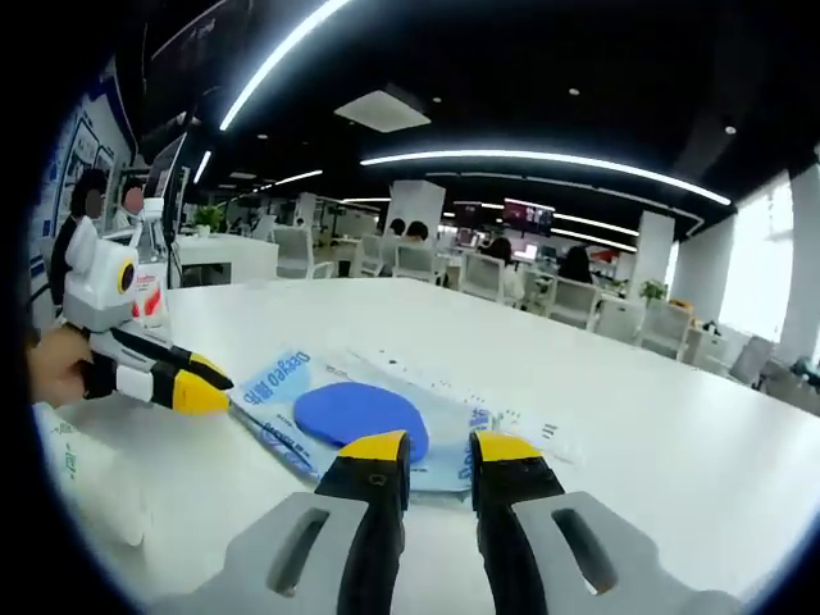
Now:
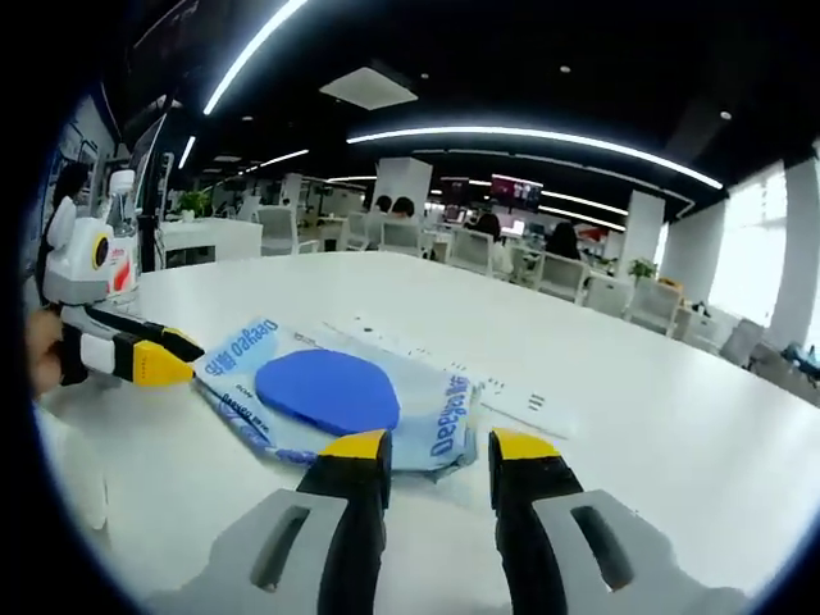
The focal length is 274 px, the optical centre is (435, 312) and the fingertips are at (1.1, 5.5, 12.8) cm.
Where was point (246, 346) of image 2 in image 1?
[282, 377]
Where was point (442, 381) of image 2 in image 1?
[465, 412]
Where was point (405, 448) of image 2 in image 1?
[435, 472]
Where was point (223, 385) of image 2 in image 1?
[264, 413]
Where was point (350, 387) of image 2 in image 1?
[383, 418]
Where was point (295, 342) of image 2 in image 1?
[327, 374]
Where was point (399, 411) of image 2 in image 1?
[428, 440]
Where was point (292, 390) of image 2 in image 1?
[331, 419]
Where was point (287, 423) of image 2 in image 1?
[327, 450]
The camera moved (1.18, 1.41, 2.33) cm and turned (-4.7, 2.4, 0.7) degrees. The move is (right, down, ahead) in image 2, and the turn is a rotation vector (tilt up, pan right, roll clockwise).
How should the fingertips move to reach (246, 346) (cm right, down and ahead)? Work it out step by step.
In image 1: (282, 377)
Lens distortion: too large to triangulate
Depth ≈ 18.9 cm
Right of the camera ≈ -15.9 cm
Down from the camera ≈ 2.8 cm
Offset = (right, down, depth) − fingertips = (-15.9, 2.8, 18.9) − (1.1, 5.5, 12.8) = (-17.0, -2.7, 6.1) cm
Is that point where the fingertips would close? no
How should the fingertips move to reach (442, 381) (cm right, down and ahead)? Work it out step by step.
In image 1: (465, 412)
Lens distortion: too large to triangulate
Depth ≈ 20.6 cm
Right of the camera = (x − centre x) × depth / focal length = (442 − 435) × 20.6 / 274 = 0.5 cm
Down from the camera = (y − centre y) × depth / focal length = (381 − 312) × 20.6 / 274 = 5.2 cm
Offset = (right, down, depth) − fingertips = (0.5, 5.2, 20.6) − (1.1, 5.5, 12.8) = (-0.6, -0.3, 7.8) cm
Is that point where the fingertips would close? no
